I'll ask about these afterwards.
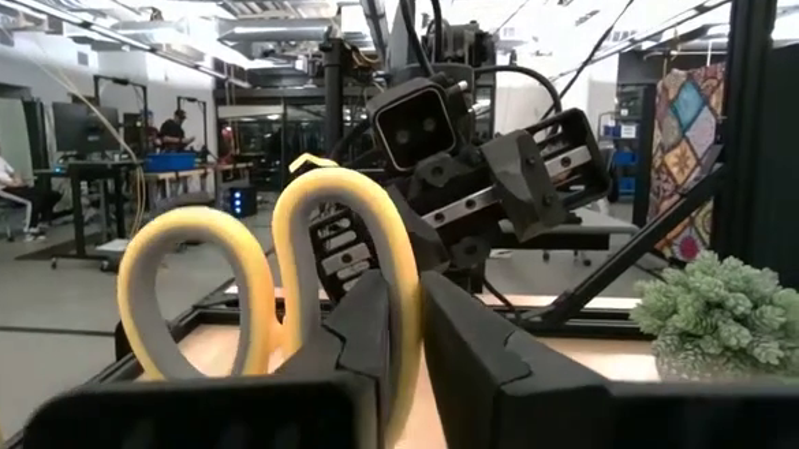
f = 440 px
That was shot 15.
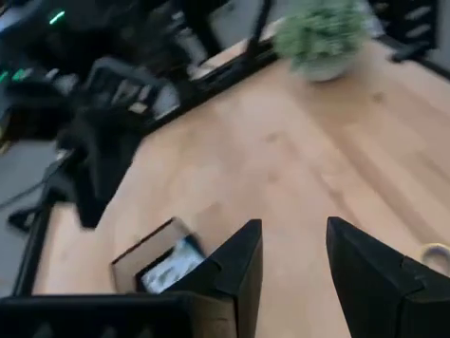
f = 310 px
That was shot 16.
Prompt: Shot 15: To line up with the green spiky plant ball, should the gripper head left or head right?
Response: Right

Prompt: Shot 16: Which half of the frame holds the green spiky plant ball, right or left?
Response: Right

